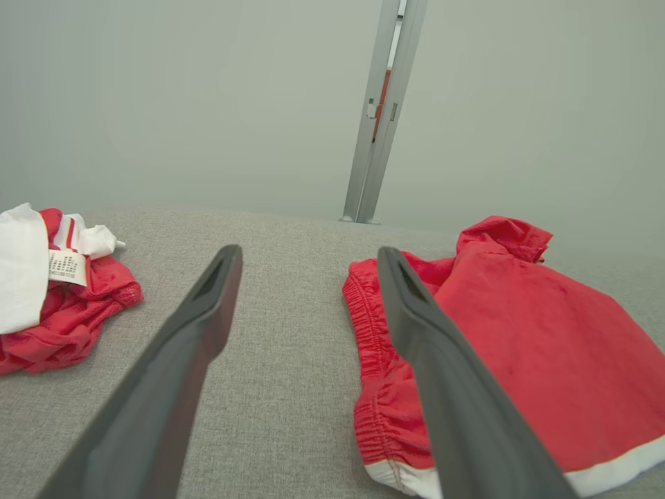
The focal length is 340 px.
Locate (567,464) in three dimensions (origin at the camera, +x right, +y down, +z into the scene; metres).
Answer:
(0.135, 0.124, 0.206)

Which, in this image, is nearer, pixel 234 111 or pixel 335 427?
pixel 335 427

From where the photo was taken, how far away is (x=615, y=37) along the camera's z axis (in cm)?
66.3

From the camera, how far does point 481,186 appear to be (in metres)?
0.797

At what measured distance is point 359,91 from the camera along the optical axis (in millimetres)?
673

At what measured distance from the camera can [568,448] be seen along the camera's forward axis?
0.706ft

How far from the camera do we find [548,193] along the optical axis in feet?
2.682

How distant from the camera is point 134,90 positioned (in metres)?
0.628

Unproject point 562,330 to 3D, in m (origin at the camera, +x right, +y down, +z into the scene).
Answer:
(0.192, 0.067, 0.300)

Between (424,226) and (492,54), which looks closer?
(492,54)

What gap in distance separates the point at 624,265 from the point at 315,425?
52.5 cm

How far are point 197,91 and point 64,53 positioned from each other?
0.858ft

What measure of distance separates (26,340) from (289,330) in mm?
175

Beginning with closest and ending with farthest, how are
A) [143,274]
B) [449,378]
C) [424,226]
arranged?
[449,378]
[143,274]
[424,226]

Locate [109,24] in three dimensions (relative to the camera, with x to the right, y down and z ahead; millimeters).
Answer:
(-413, -420, 568)

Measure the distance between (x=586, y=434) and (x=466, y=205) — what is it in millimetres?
648

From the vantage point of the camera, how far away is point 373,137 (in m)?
0.724

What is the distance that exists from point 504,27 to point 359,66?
0.902ft

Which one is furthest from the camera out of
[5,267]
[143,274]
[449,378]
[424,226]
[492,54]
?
[424,226]

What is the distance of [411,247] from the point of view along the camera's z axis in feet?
1.434

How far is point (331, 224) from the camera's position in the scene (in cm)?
46.5

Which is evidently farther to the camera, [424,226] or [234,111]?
[424,226]

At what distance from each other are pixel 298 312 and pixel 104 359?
150mm
